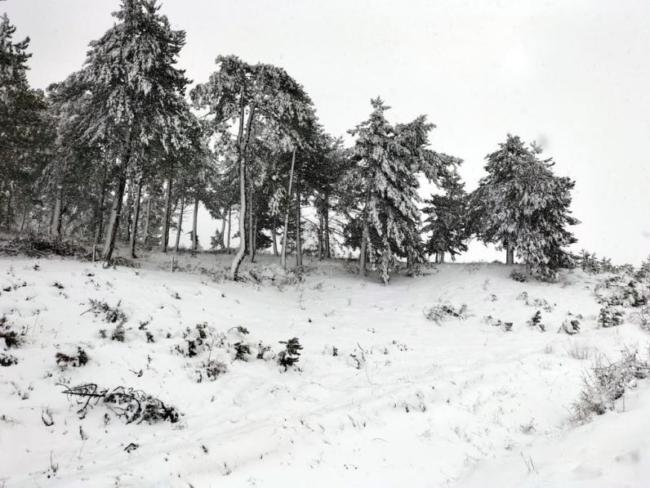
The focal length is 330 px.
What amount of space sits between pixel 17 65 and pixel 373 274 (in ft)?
76.4

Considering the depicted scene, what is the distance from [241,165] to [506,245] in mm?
18566

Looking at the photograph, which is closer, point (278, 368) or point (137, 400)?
point (137, 400)

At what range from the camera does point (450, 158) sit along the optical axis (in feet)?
72.8

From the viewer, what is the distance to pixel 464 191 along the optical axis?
28685 mm

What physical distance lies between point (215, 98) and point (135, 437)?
641 inches

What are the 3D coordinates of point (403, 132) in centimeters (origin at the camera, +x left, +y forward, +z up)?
(-517, 2166, 729)

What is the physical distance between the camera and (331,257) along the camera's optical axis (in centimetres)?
3450

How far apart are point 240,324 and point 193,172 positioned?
17.4 meters

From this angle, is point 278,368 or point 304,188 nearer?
point 278,368

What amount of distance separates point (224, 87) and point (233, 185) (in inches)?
428

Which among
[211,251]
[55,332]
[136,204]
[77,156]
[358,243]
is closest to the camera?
[55,332]

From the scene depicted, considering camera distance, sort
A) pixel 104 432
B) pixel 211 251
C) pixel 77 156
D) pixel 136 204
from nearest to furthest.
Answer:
pixel 104 432 → pixel 77 156 → pixel 136 204 → pixel 211 251

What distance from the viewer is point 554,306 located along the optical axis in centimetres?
1403

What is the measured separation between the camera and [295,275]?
69.4 ft

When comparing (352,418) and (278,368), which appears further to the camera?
(278,368)

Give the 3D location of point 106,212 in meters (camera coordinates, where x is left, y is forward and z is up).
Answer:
(20.60, 31.23, 2.93)

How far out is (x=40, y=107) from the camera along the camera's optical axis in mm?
20327

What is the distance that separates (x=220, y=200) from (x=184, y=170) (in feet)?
32.4

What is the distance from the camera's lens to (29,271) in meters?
9.01

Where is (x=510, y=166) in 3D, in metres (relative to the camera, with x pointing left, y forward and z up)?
(-12.48, 22.15, 5.21)

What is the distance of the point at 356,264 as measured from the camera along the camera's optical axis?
25.8 m

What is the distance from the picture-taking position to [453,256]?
96.6ft
